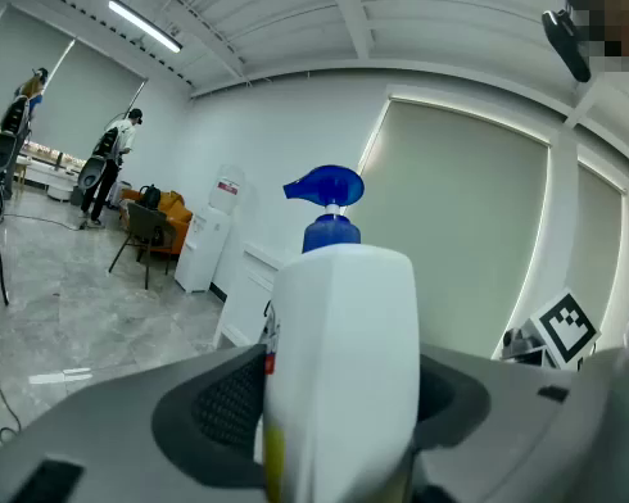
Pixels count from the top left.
From where the picture was taken, pixel 378,232 is about 1.5 metres away.
The distance from the camera to pixel 487,223 is 1.2 metres.
The Euclidean distance from pixel 393,117 to the bottle seen at 344,302 measures 2.1 metres.
As the crow flies, pixel 487,223 to pixel 153,339 is 2.5 metres.
Comparing pixel 485,208 and pixel 153,339, the smaller distance from the camera belongs to pixel 153,339.
A string stretched from pixel 284,77 to pixel 340,75 would measure 0.9 metres.
The depth at pixel 393,117 is 1.6 metres.
As for pixel 284,77 and the bottle seen at 344,302, the farther away is pixel 284,77.
